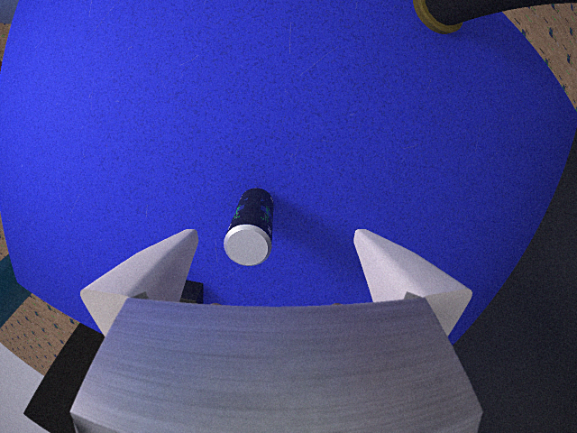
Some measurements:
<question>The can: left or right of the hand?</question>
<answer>left</answer>
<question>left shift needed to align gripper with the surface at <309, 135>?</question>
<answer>no</answer>
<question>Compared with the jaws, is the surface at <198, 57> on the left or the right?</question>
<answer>left</answer>
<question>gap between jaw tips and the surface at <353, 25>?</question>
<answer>approx. 333 mm</answer>
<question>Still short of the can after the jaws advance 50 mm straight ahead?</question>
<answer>yes</answer>
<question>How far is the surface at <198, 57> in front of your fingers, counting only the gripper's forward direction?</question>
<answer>approx. 250 mm</answer>
